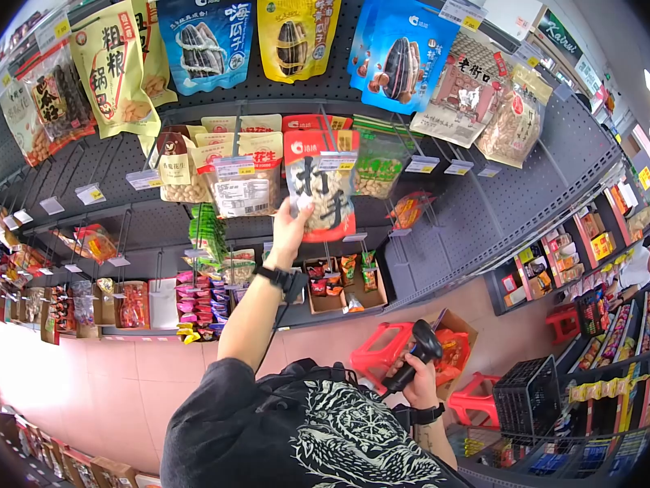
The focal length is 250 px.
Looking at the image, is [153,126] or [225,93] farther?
[225,93]

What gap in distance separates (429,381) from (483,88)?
0.59 meters

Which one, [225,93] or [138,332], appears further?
[138,332]

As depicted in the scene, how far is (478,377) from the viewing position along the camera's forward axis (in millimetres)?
1449

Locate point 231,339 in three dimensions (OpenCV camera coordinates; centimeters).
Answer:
(-16.8, 17.2, 40.2)

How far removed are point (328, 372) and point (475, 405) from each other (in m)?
1.40

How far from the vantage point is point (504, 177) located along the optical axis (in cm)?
63.3

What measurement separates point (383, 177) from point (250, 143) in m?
0.36

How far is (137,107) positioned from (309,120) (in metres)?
0.36

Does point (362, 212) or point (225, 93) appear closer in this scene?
point (225, 93)

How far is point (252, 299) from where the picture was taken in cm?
42.6

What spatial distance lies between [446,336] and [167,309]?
53.85 inches

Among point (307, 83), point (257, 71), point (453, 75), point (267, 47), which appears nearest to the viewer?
point (267, 47)

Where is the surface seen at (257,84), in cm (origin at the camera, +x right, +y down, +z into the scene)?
(-13.9, -32.6, 42.1)

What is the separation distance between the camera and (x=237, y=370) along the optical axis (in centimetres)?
34.0

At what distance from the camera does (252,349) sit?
0.41 meters

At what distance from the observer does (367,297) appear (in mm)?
1486

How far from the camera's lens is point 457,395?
1.40m

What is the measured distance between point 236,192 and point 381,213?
66.6cm

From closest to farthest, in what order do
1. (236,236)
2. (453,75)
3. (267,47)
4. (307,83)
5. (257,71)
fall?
(267,47) → (453,75) → (257,71) → (307,83) → (236,236)

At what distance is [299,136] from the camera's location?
0.45 m

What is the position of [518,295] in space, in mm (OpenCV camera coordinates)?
(1648, 451, 1629)

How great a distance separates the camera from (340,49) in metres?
0.39
